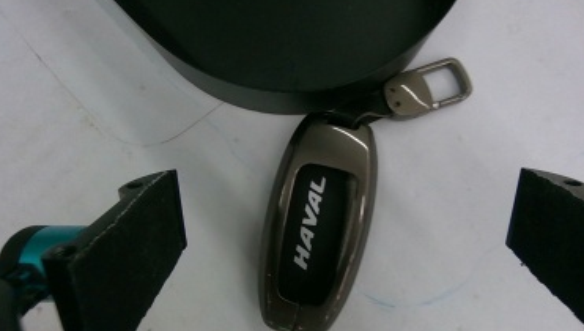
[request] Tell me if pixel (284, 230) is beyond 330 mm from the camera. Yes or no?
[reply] No
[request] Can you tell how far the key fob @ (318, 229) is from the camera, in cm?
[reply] 13.8 cm
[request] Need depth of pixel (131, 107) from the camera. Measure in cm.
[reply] 15.7 cm
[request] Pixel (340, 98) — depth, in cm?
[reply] 14.1 cm
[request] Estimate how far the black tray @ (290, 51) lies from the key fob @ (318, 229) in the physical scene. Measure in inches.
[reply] 3.3 in
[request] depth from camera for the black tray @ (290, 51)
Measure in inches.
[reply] 6.3 in
